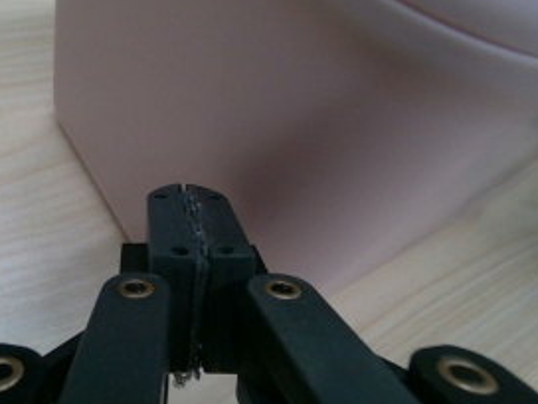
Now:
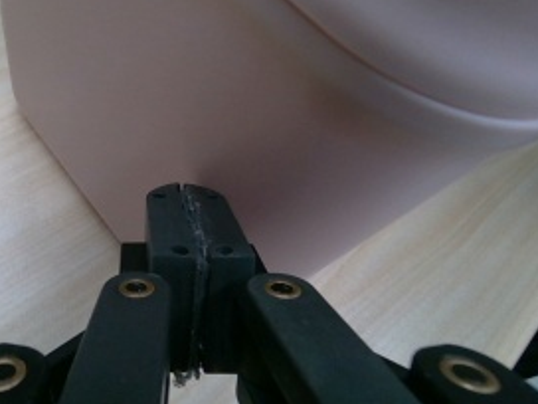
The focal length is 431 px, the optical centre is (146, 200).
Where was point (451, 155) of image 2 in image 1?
moved
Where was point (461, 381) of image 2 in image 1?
on the gripper
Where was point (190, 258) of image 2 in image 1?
on the gripper
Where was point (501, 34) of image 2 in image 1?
out of view
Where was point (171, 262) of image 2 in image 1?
on the gripper
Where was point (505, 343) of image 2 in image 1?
out of view
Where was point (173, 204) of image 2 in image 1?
on the gripper
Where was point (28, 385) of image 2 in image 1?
on the gripper
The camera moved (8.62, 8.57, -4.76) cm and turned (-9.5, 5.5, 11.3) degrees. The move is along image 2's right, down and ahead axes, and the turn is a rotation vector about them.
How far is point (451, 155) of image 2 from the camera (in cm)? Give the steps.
In image 1: it moved, so can't triangulate
Estimated depth ≈ 6.8 cm
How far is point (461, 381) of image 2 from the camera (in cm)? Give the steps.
In image 1: it moves with the camera, so can't triangulate
Estimated depth ≈ 5.6 cm
